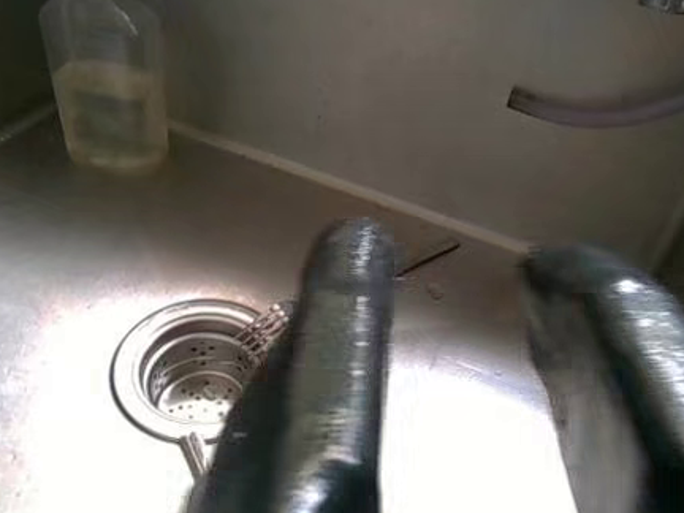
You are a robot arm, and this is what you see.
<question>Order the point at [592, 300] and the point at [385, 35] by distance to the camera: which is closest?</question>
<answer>point at [592, 300]</answer>
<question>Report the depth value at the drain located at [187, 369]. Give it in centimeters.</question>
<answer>41.4</answer>
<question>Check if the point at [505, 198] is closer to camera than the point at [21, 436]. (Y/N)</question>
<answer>N</answer>
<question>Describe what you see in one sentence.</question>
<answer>My two dark, shiny gripper fingers are held over a metal sink with a round drain and strainer, and a translucent bottle stands in the back left corner.</answer>
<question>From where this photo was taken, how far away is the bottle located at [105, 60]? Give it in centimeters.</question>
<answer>45.3</answer>
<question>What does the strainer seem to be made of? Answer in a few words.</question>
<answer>Shiny metal, likely stainless steel</answer>
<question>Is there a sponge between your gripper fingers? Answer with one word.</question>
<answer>No</answer>
